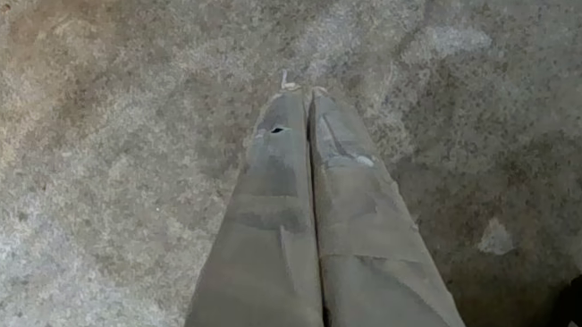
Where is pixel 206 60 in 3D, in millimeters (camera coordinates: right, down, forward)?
(-76, -92, 506)

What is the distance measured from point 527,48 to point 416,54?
3.94 inches

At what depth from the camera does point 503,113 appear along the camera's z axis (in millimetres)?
535

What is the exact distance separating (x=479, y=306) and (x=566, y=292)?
79mm

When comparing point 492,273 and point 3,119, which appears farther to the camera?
point 492,273

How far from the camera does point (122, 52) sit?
49.9 cm

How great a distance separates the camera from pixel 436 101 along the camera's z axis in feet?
1.733

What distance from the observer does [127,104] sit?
50.8 centimetres

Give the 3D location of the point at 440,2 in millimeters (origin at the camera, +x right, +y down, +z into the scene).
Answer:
(130, -142, 512)

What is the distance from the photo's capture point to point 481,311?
571 millimetres

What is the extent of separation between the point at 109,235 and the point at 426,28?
0.343 meters

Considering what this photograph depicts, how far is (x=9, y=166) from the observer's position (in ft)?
1.675

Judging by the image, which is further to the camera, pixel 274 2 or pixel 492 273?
pixel 492 273

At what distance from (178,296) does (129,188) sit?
0.113m

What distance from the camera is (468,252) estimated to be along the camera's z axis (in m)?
0.559

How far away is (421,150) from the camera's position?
53.6cm

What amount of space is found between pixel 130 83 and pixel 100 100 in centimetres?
3.1

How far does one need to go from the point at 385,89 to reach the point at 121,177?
252mm

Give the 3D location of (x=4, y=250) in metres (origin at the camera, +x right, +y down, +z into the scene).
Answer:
(-0.269, 0.082, 0.526)

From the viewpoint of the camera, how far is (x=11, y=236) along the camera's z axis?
52.3 centimetres
